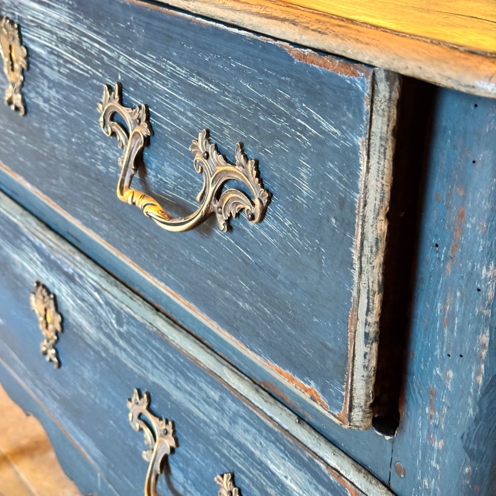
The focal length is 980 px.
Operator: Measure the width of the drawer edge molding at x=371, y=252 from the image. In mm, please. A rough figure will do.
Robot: 14 millimetres.
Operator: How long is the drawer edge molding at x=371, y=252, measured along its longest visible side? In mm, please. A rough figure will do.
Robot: 173 millimetres.
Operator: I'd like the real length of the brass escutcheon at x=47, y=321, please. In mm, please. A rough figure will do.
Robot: 83 millimetres.
